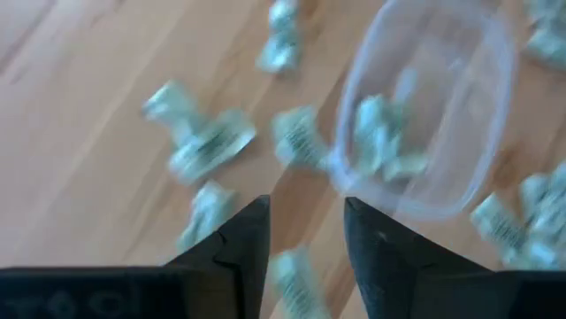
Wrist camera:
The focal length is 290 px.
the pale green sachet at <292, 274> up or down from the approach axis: down
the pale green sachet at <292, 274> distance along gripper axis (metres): 0.070
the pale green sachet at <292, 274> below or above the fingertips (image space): below
